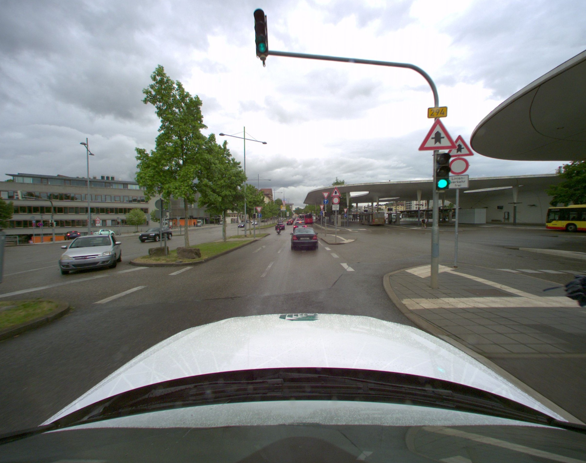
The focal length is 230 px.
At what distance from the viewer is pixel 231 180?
18847 millimetres

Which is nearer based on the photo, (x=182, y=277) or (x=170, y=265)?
(x=182, y=277)

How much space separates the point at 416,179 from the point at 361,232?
52.4 feet

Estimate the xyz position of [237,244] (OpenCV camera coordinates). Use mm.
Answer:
(-4367, 973, 18496)

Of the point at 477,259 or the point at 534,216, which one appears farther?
the point at 534,216

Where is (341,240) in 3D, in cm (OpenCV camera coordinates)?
(425, 75, 2023)

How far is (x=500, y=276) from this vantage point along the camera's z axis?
6344 mm

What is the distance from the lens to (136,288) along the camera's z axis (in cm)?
617

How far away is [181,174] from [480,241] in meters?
21.2

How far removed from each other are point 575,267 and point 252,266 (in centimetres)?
808

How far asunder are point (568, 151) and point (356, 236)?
1768 cm

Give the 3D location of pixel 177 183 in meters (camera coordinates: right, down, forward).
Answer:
(-5.46, -2.22, 11.04)

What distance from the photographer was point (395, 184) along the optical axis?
39.9m

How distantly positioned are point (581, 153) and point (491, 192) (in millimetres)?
39057

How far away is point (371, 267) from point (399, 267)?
932mm

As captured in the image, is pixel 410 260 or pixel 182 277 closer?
pixel 182 277

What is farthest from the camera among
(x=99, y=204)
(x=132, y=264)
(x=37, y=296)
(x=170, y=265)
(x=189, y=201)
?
(x=99, y=204)

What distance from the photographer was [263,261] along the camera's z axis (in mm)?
10345

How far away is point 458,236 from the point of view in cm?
2215

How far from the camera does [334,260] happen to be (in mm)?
10018

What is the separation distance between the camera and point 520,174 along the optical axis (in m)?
33.3

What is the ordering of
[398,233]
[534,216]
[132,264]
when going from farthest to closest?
[534,216]
[398,233]
[132,264]

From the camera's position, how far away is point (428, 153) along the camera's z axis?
543 centimetres
